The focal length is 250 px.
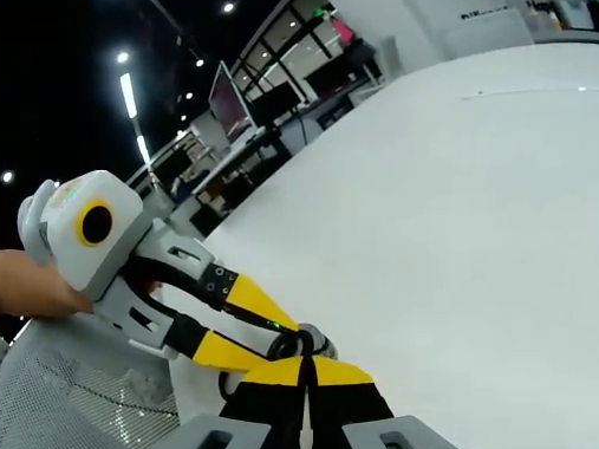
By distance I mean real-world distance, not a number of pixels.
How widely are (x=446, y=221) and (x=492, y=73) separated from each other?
1.593 feet

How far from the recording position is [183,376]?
200 millimetres

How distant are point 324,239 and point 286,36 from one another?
12.254ft

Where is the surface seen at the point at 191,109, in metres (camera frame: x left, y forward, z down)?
(1.932, 3.846, -2.073)

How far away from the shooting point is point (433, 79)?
0.551 metres

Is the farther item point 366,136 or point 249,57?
point 249,57

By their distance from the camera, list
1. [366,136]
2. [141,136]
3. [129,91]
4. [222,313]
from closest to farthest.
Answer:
1. [222,313]
2. [366,136]
3. [129,91]
4. [141,136]

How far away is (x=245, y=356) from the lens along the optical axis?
122 millimetres

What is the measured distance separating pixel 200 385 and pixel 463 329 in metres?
0.210

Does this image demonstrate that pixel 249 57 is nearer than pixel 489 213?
No

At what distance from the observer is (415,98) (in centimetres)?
47.8

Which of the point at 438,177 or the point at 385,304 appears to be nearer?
the point at 385,304

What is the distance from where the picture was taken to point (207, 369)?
0.623 ft

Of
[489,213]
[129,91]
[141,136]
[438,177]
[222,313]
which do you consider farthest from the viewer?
[141,136]

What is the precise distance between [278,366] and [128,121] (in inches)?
163.28

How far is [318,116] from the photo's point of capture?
6.363 feet

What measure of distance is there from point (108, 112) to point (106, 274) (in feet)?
11.825

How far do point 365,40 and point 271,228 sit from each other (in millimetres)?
2274

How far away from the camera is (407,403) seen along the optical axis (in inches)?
3.41

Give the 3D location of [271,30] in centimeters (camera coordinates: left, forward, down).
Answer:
(43.9, 284.3, -286.8)

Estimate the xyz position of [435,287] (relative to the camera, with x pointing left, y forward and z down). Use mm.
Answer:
(-80, 129, 37)

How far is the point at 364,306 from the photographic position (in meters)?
0.153

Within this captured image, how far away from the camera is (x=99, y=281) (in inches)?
4.84
